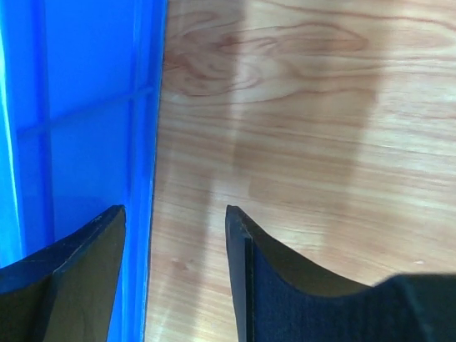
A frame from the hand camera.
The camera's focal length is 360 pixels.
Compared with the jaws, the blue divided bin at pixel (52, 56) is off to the left.
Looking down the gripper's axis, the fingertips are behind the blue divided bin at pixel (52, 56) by 0.006 m.
